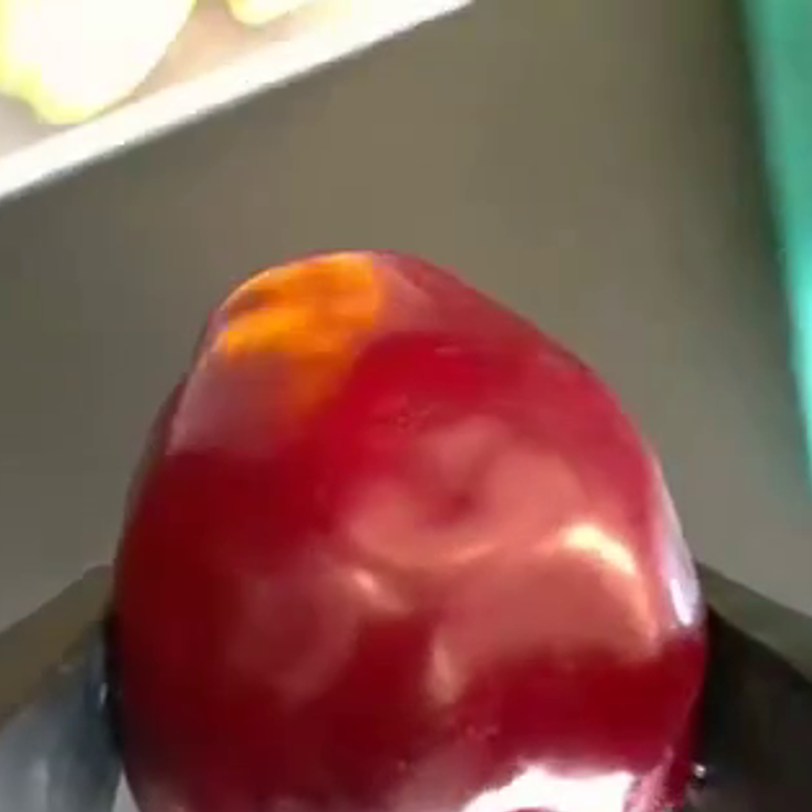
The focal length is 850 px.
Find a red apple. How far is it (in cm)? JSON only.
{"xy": [407, 624], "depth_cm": 7.1}
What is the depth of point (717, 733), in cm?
8.4
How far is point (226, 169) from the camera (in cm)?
26.8
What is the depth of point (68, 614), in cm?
8.9
